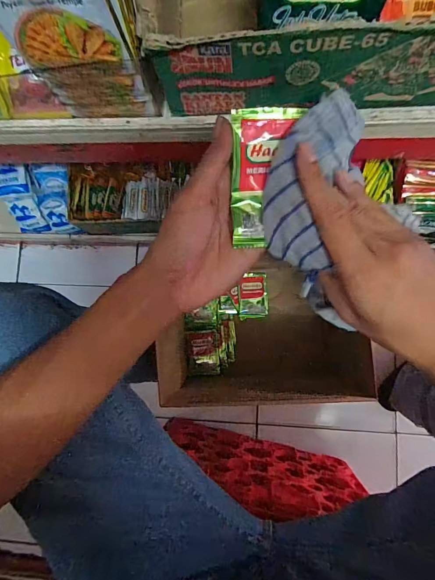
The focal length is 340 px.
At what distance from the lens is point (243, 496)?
1.607 feet

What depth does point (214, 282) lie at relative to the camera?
265 mm

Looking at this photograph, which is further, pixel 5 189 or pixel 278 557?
pixel 5 189

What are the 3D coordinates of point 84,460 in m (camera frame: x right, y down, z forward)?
(-0.124, 0.158, 0.313)

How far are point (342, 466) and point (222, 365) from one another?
315mm

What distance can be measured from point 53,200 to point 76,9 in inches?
22.26

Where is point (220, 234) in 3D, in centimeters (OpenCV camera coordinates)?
(0.3, -4.4, 27.1)

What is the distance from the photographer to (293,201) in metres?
0.247

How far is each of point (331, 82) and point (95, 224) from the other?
531 mm

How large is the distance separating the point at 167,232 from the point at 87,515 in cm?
26.4

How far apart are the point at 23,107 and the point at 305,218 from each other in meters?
0.293

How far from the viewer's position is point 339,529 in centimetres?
36.5

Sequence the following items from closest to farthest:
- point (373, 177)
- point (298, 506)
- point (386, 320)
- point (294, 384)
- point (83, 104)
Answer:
point (386, 320), point (83, 104), point (298, 506), point (373, 177), point (294, 384)

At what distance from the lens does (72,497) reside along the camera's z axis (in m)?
0.301

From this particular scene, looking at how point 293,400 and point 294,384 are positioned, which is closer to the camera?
point 293,400

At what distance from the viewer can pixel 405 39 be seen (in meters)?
0.227

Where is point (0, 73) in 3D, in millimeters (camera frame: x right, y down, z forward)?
(-202, -201, 314)

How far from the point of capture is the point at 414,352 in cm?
23.5

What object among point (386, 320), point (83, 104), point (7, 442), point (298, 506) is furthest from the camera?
point (298, 506)

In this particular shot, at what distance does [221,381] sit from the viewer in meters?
0.757

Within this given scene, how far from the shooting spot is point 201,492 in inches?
15.30

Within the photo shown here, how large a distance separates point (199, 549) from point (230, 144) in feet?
1.274

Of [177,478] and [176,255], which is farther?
[177,478]
